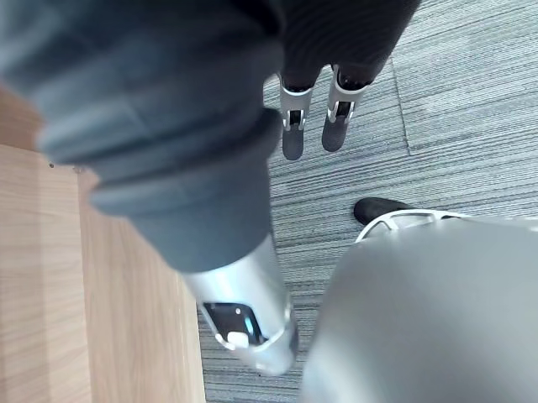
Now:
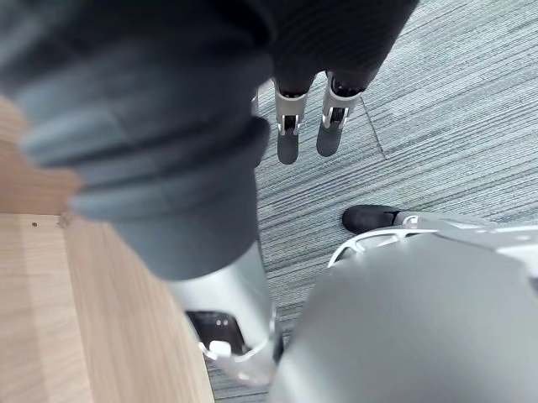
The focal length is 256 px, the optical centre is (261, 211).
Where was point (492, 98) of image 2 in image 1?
[530, 110]
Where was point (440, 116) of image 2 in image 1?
[474, 120]
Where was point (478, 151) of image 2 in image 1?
[505, 162]
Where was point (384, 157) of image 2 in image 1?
[408, 153]
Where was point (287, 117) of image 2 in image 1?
moved
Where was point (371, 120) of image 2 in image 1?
[403, 113]
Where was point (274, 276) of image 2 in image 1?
[276, 253]
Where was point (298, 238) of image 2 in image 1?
[307, 220]
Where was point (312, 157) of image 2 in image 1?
hidden
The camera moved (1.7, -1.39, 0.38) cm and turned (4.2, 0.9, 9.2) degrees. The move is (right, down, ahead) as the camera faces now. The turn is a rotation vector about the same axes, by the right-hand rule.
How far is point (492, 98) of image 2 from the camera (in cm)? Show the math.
Match in image 1: (530, 110)
Lens distortion: too large to triangulate
Depth: about 49.0 cm
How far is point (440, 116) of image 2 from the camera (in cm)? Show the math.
Match in image 1: (474, 120)
Lens distortion: small
Corrected for the turn = (474, 120) rotated by (-4.2, -0.9, -9.2) degrees = (447, 111)
Disparity in x = 447 - 440 = 7 px, too small to triangulate
Depth: about 51.8 cm
